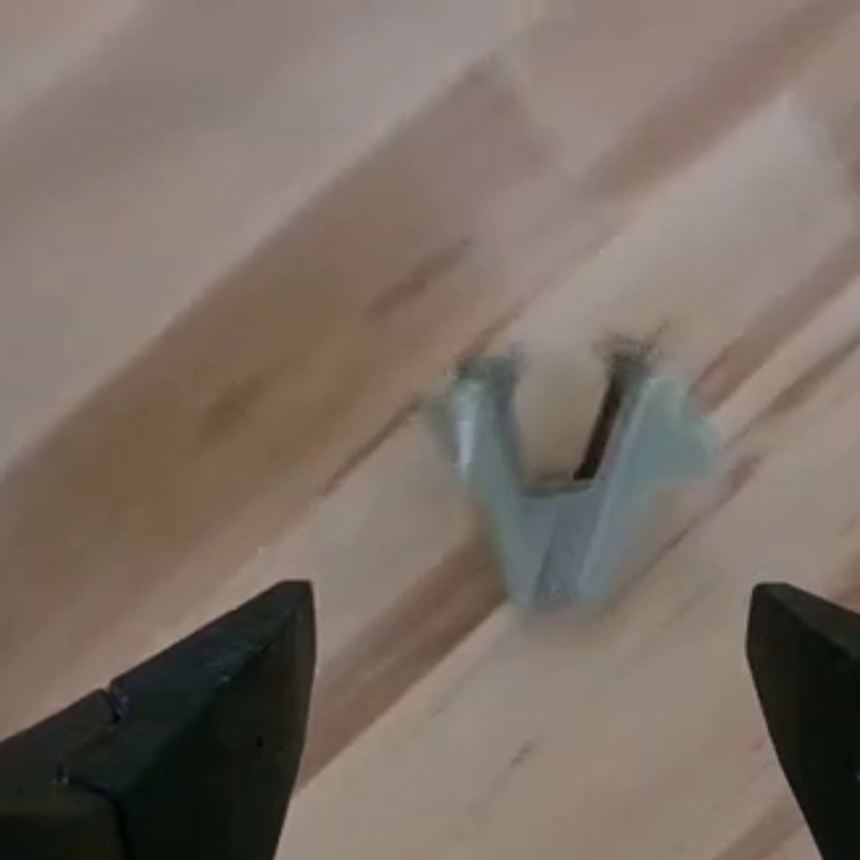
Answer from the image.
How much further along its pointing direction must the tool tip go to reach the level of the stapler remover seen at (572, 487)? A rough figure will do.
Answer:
Around 0.07 meters forward.
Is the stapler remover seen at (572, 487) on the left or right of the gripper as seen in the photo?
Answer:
Right.
